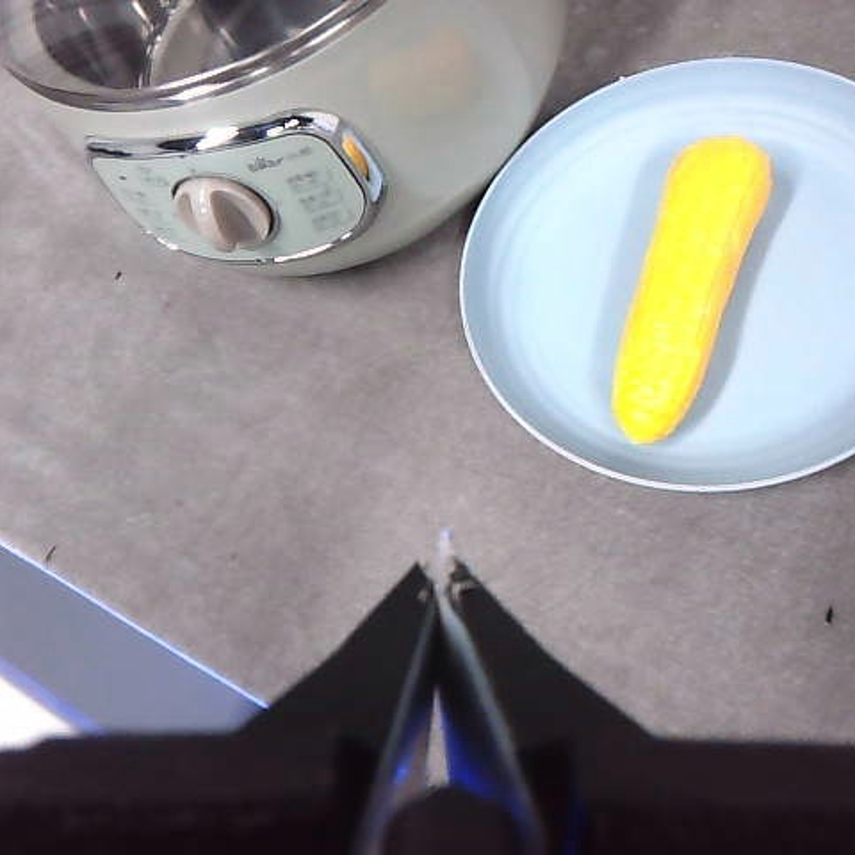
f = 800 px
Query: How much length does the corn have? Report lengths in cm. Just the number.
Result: 13.1
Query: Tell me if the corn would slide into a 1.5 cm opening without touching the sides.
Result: No.
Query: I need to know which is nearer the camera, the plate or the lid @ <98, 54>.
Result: plate
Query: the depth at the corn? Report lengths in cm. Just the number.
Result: 32.0
